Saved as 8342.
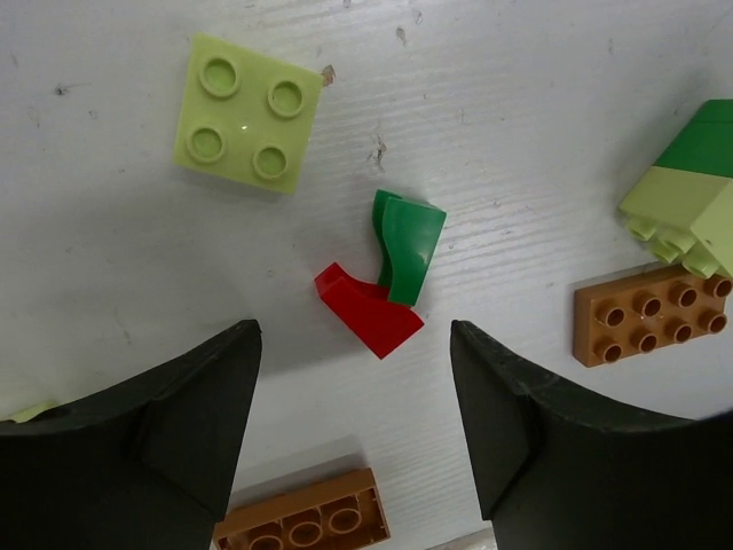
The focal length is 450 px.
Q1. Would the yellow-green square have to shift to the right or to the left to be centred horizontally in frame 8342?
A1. right

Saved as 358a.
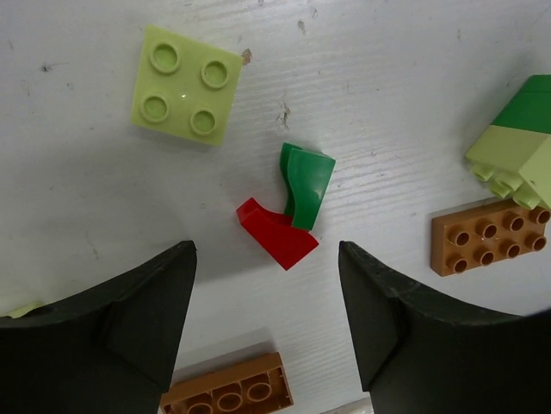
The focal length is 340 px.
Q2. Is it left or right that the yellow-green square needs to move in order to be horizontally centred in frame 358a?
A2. right

